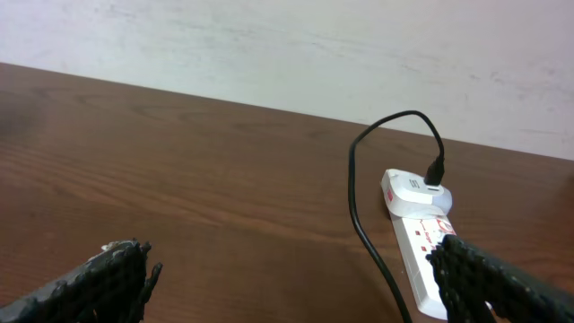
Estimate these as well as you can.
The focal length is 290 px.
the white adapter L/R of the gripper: Right.
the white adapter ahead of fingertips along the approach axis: 206mm.
